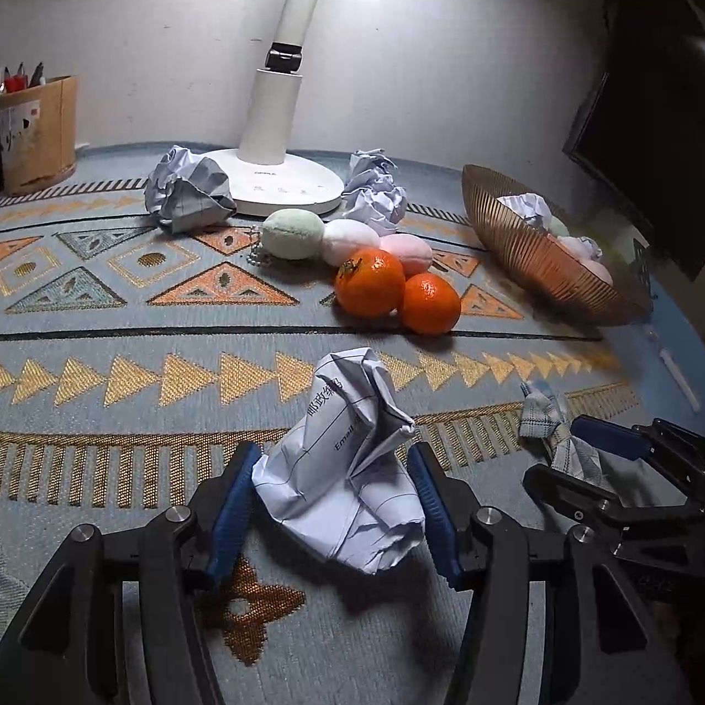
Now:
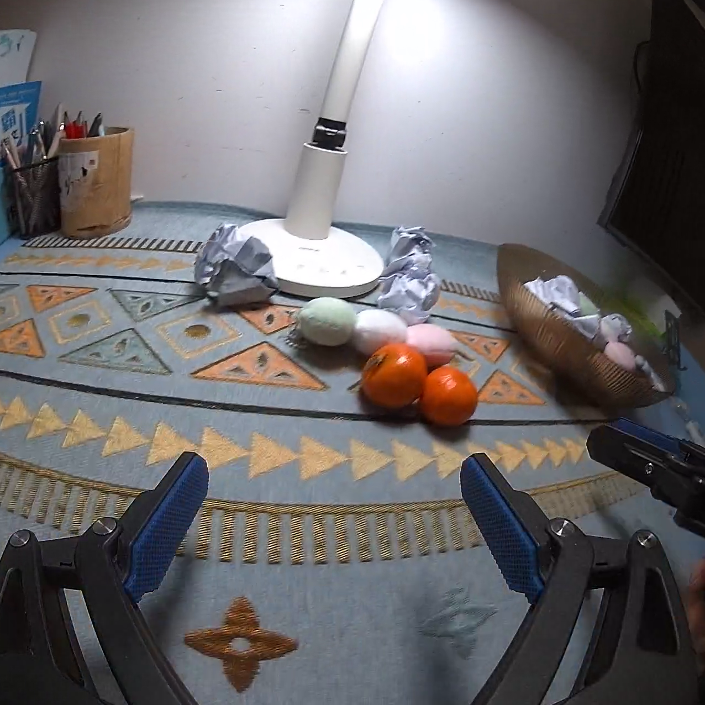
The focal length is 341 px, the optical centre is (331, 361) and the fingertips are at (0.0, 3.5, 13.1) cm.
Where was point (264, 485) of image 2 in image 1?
[240, 411]
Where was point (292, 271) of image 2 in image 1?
[249, 192]
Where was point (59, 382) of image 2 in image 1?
[6, 335]
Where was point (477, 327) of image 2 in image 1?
[446, 244]
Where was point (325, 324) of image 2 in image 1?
[291, 232]
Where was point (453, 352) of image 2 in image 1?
[429, 260]
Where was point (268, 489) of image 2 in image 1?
[245, 415]
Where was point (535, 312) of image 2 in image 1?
[508, 225]
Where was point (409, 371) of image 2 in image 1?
[388, 275]
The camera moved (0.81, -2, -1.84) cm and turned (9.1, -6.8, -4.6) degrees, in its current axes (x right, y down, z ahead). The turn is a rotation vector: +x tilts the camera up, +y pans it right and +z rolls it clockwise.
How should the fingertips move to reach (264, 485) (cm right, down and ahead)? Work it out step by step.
Same point in image 1: (240, 411)
Lens distortion: too large to triangulate
Depth ≈ 15.6 cm
Right of the camera ≈ -3.3 cm
Down from the camera ≈ 6.0 cm
Offset = (right, down, depth) - fingertips = (-3.3, 6.0, 15.6) - (0.0, 3.5, 13.1) = (-3.3, 2.5, 2.5) cm
Between the fingers? no
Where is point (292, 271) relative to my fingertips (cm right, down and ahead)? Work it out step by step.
Same point in image 1: (249, 192)
Lens distortion: too large to triangulate
Depth ≈ 28.6 cm
Right of the camera ≈ -3.4 cm
Down from the camera ≈ -7.9 cm
Offset = (right, down, depth) - fingertips = (-3.4, -7.9, 28.6) - (0.0, 3.5, 13.1) = (-3.4, -11.4, 15.5) cm
Between the fingers? no
